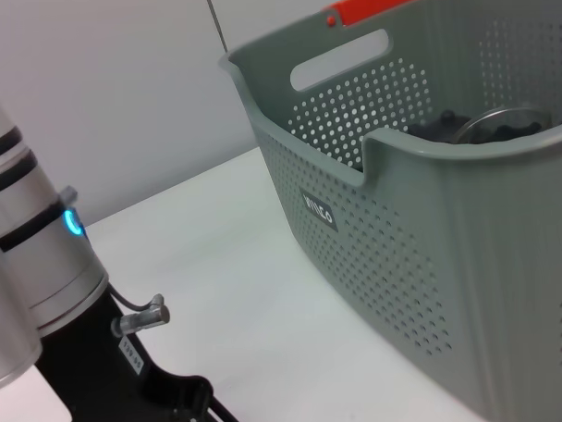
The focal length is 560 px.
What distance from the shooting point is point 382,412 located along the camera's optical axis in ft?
1.179

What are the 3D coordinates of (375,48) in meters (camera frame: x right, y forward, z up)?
(0.141, 0.837, 0.241)

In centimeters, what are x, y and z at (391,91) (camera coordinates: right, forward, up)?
(11.4, 58.1, 12.4)

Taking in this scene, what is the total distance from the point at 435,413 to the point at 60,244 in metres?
0.241

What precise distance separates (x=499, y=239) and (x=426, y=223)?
0.035 meters

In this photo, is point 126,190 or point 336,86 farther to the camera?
point 126,190

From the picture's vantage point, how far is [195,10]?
2.345 feet

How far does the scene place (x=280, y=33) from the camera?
20.32 inches

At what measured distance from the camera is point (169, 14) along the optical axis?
0.704 metres

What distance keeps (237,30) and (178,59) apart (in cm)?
8.7

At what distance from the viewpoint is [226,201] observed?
681 millimetres

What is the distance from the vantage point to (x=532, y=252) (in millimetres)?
243

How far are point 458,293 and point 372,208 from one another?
6.6 centimetres

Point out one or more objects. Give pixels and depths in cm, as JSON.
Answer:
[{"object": "small black label", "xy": [319, 211], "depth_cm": 39.6}]

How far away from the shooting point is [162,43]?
2.348 ft

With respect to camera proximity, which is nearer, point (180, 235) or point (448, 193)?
point (448, 193)

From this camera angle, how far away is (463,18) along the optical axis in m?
0.548

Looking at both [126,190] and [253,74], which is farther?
[126,190]
